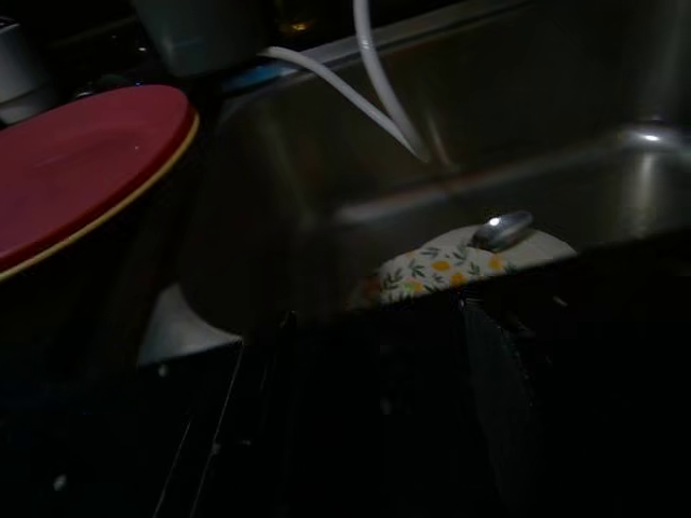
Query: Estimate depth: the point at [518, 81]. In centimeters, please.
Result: 45.7 centimeters
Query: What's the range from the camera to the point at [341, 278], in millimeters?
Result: 462 millimeters
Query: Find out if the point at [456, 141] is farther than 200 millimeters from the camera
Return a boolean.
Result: true
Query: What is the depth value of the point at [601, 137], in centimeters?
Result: 49.1 centimeters
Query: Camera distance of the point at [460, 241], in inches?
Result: 17.6 inches
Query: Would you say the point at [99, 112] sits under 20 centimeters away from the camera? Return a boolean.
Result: false
